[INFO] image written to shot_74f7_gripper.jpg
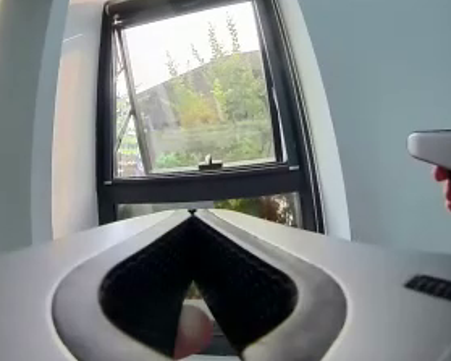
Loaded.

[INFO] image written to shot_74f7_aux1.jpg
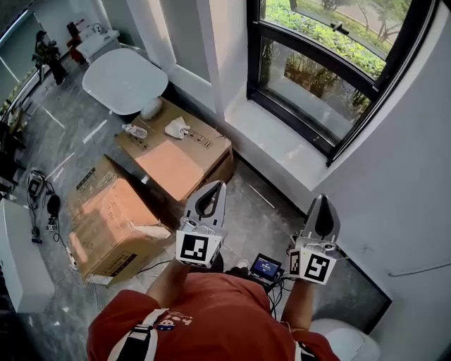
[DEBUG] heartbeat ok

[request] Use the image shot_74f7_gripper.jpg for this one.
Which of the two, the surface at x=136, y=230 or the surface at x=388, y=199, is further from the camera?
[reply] surface at x=388, y=199
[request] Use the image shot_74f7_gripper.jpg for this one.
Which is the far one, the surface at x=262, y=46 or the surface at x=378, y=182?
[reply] surface at x=262, y=46
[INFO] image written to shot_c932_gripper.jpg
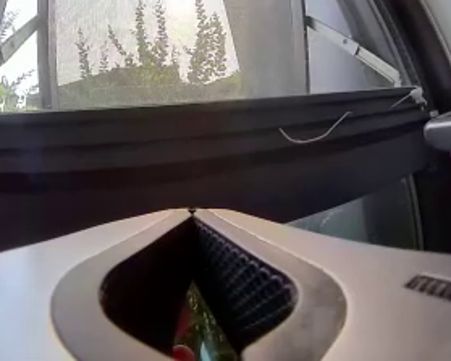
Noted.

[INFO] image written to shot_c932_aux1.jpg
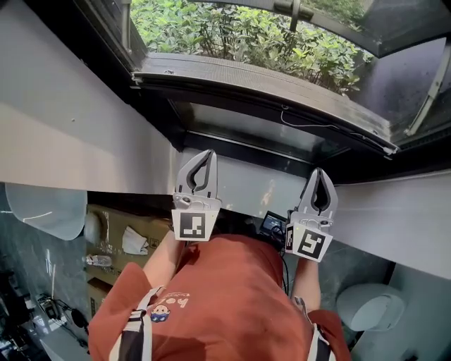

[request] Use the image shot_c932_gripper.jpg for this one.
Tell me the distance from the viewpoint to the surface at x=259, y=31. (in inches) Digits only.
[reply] 22.4
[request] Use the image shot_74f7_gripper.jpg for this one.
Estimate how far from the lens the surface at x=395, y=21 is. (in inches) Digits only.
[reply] 19.6
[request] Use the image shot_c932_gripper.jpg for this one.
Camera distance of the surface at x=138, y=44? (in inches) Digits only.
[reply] 18.7
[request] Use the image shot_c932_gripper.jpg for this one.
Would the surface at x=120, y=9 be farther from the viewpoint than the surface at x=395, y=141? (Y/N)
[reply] Y
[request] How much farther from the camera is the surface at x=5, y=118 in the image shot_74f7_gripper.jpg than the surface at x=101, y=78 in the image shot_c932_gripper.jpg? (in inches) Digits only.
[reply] 17.4
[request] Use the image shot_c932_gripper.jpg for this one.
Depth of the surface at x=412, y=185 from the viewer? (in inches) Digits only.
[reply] 17.6
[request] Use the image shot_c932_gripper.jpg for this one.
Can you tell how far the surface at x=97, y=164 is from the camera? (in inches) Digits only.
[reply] 7.9
